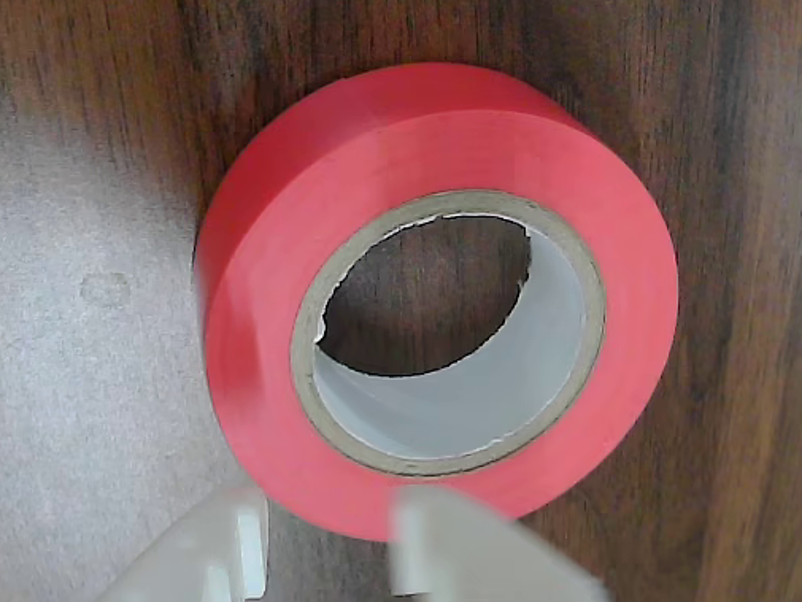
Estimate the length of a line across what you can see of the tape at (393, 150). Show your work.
True span ≈ 12.8 cm
Edge pixels: (205, 335), (673, 253)
Span in pixels = √((673 - 205)² + (335 - 253)²) = 475 px
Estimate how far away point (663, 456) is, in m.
0.173
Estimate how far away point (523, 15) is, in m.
0.112
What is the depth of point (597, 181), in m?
0.099
